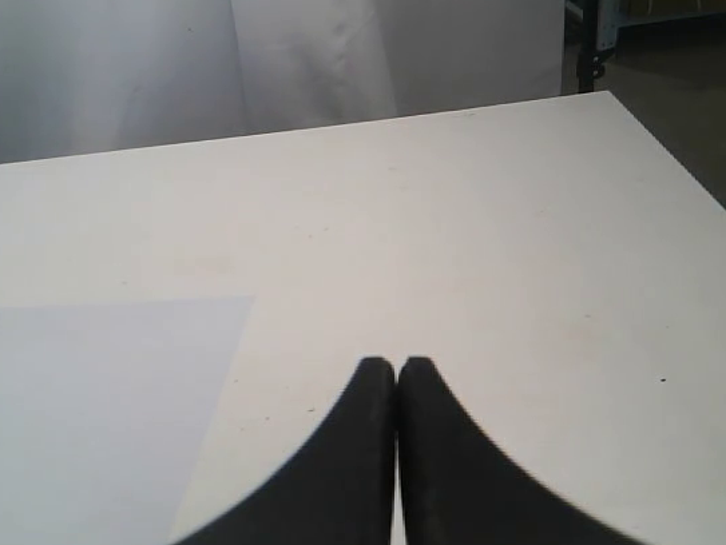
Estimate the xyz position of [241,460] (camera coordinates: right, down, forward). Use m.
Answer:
(-0.060, 0.093, 0.333)

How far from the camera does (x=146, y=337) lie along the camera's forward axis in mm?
419

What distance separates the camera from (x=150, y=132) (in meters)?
0.839

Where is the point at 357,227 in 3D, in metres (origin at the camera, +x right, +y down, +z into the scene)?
(-0.004, -0.034, 0.502)

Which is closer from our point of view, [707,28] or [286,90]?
[286,90]

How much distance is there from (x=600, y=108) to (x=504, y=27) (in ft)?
0.956

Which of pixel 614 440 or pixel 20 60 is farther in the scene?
pixel 20 60

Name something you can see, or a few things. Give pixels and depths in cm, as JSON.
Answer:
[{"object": "paper", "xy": [80, 421], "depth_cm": 36.7}]

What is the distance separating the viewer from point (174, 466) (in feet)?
1.097

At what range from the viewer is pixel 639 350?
0.362 m

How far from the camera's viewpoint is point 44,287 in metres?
0.477

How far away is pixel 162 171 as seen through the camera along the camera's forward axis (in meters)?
0.617

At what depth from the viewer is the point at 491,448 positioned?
84mm

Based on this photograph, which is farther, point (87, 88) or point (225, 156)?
point (87, 88)

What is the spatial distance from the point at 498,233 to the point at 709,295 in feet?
0.470

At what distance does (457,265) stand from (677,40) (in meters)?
2.995

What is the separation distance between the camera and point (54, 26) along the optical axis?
77.9 centimetres

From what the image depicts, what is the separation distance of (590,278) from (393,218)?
0.157 metres
